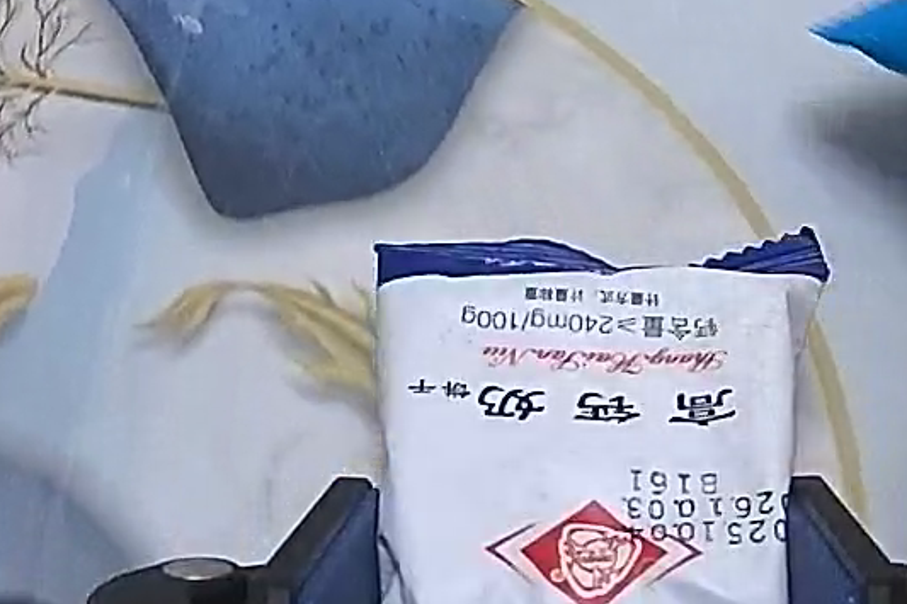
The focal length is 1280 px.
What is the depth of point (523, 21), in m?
0.244
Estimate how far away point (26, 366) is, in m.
0.197
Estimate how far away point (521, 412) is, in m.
0.154
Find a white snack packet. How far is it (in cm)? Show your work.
Location: (586, 439)
Opposite edges: (387, 456), (788, 477)
Apparent span = sqrt((788 - 387)^2 + (477 - 456)^2) = 402 px
Actual span: about 4.8 cm
Distance = focal length * actual span / apparent span = 1280 * 4.8 / 402 = 15.3 cm
